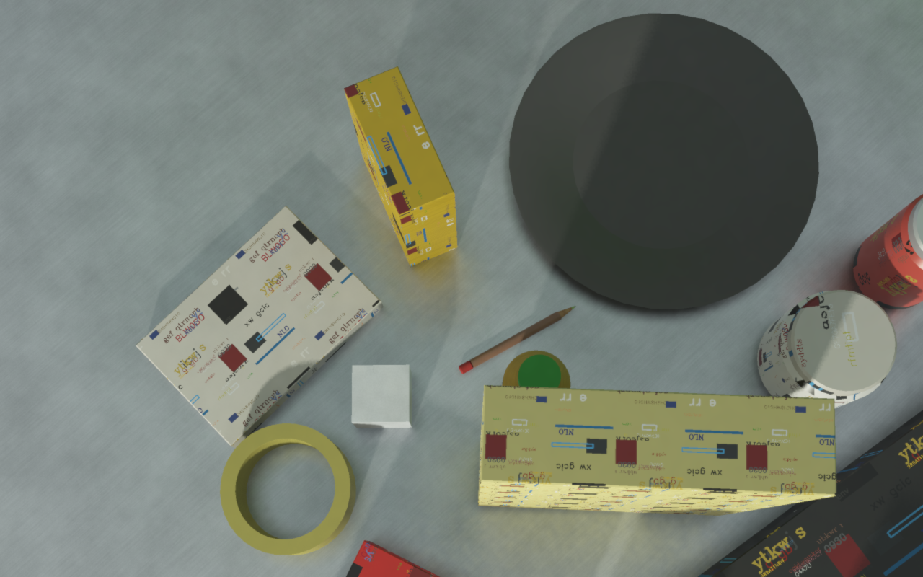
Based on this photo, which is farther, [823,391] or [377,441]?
[377,441]

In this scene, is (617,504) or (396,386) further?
(396,386)

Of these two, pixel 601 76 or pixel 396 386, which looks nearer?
pixel 396 386

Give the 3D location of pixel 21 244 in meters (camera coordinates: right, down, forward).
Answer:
(-0.366, -0.037, 1.050)

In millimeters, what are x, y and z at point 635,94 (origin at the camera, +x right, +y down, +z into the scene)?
(147, -164, 1069)

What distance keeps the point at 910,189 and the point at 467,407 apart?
0.412m

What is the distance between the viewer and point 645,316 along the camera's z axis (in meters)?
1.033

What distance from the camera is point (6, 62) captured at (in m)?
1.084

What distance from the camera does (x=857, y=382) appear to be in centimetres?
91.5

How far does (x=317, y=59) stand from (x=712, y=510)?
0.499m

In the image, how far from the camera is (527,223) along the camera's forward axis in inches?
40.54

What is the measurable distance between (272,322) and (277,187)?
0.122 metres

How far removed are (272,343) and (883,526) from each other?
1.600 ft

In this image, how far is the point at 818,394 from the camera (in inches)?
36.70

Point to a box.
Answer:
[404,165]

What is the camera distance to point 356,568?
938 mm

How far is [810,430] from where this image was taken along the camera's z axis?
2.240ft

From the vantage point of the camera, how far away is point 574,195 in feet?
3.443
